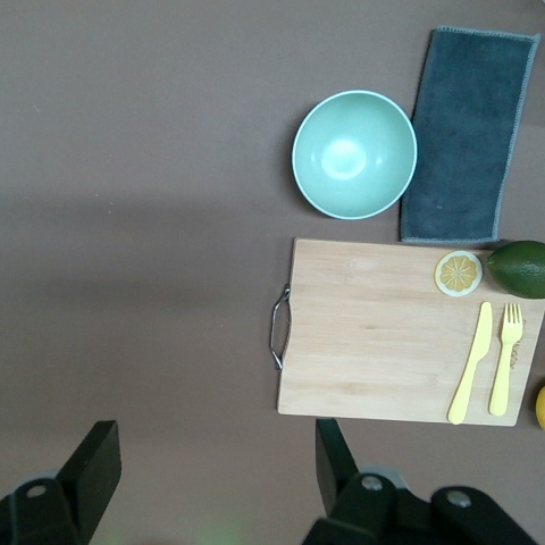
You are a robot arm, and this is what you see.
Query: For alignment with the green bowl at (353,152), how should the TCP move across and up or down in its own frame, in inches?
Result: Aligning the claw with the green bowl at (353,152) in the gripper's own frame takes 5.4 in to the right and 6.3 in up.
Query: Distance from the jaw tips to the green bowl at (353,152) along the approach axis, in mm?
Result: Only counting the approach direction, the green bowl at (353,152) is forward of the fingertip plane by 359 mm.
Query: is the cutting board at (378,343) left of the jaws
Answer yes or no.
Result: no
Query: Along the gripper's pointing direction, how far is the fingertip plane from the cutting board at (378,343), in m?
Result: The remaining forward travel before the fingers are even with the cutting board at (378,343) is 0.391 m.
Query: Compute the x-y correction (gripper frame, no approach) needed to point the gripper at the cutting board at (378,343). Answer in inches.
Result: To center the cutting board at (378,343) on the tool axis, the gripper moves 7.2 in to the right and 2.9 in down.
